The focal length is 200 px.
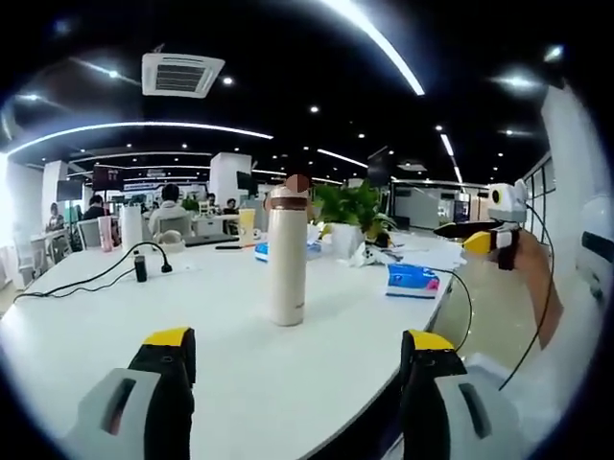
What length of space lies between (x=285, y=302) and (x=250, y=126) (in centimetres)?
464.9

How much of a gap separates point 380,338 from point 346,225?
0.555 meters

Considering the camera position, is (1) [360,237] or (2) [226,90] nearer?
(1) [360,237]

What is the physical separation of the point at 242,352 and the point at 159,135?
18.628 feet

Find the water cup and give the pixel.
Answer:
(287,257)

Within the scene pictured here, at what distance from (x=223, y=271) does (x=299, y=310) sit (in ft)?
1.129

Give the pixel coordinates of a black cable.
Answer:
(91, 279)

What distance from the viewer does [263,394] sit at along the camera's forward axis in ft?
0.576

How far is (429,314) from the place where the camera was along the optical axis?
1.144 ft

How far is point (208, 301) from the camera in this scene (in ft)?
1.267

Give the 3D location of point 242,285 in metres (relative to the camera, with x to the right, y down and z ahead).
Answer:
(-0.161, 0.117, 0.492)

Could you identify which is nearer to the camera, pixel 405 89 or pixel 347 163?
pixel 405 89

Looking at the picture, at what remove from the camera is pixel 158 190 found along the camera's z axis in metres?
4.531

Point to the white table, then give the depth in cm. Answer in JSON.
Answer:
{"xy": [317, 356], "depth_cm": 25.1}

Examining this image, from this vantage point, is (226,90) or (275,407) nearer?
(275,407)

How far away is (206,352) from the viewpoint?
0.761 feet

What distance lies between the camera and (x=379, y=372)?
0.211 metres

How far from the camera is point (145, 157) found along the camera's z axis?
4.145 meters

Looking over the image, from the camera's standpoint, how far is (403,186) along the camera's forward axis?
17.549 ft

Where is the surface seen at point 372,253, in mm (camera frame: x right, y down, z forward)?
(245, 52, 715)
